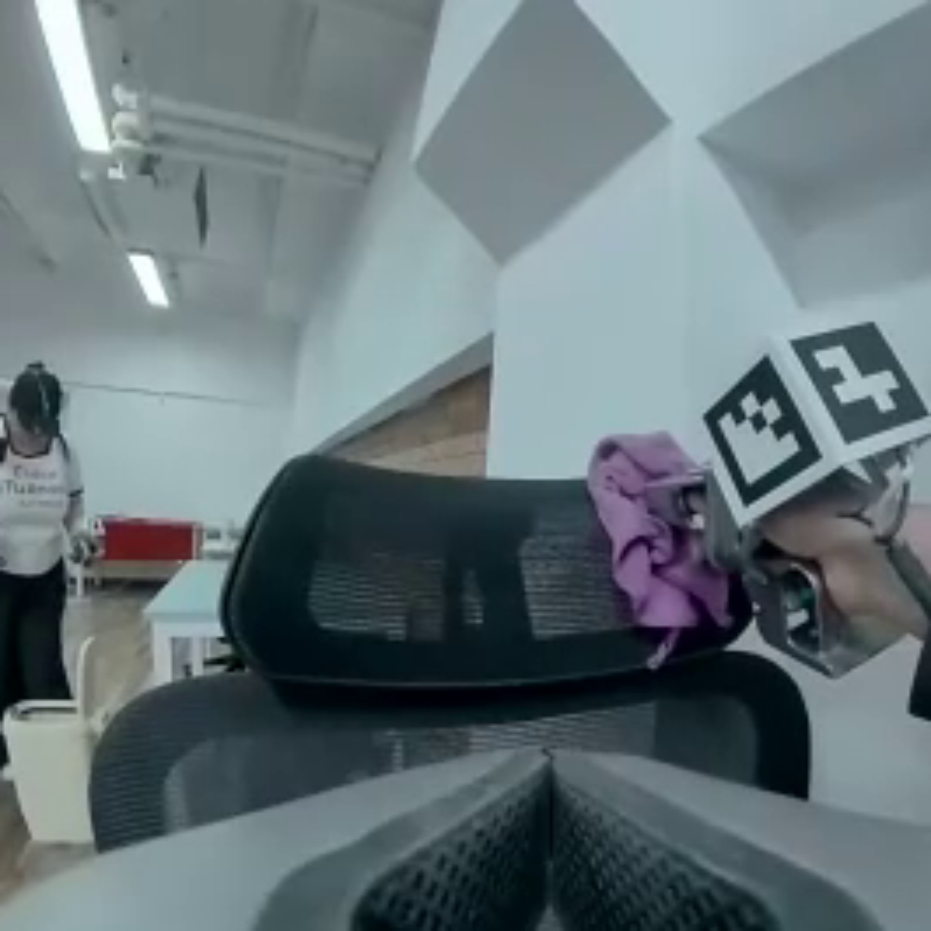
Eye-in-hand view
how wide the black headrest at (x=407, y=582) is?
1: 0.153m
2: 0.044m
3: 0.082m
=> 1
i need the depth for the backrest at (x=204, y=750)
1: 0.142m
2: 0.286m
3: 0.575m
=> 2
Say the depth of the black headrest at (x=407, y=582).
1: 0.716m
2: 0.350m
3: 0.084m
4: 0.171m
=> 2
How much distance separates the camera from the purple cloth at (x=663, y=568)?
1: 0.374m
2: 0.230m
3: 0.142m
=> 1
